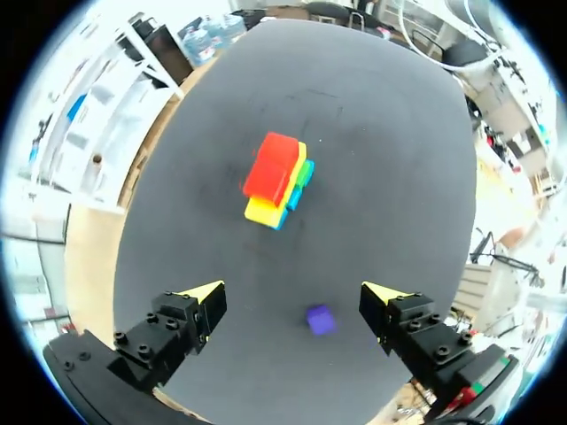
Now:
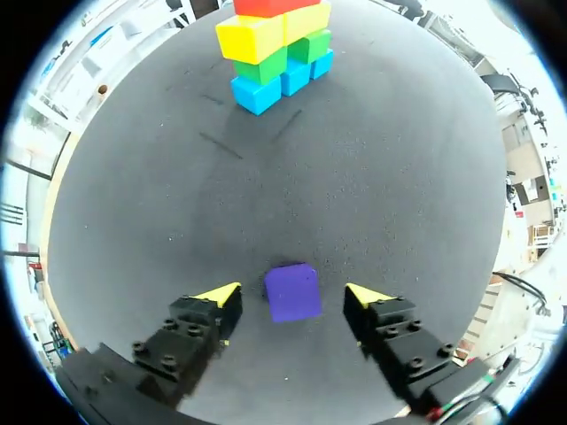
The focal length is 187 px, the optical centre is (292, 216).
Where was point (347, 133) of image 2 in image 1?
[334, 227]
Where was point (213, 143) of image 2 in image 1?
[257, 253]
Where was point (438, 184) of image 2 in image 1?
[401, 235]
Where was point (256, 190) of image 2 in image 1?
[291, 276]
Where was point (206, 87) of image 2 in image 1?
[232, 206]
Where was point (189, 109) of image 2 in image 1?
[227, 228]
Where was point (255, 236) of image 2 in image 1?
[297, 299]
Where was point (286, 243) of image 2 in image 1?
[313, 298]
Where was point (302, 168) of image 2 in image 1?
[313, 259]
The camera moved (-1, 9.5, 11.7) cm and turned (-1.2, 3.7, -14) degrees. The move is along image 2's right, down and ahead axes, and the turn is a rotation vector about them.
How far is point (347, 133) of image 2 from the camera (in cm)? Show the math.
Match in image 1: (334, 227)
Lens distortion: too large to triangulate
Depth ≈ 14.6 cm
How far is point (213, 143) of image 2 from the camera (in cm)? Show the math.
Match in image 1: (257, 253)
Lens distortion: too large to triangulate
Depth ≈ 14.1 cm
